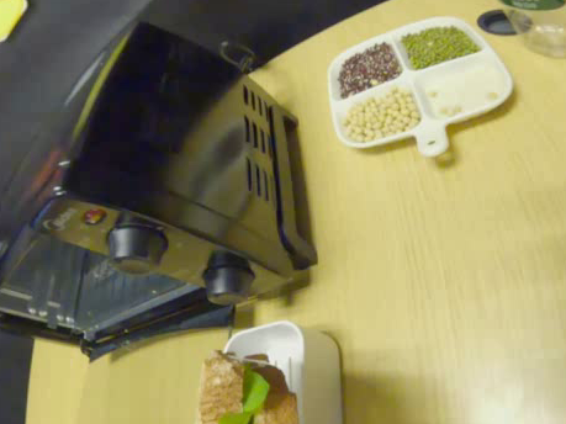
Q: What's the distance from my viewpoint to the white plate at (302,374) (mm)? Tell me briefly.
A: Roughly 191 mm.
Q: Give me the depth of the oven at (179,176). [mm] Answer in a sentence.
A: I'd estimate 223 mm.
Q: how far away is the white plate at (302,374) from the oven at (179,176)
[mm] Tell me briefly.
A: Around 141 mm.
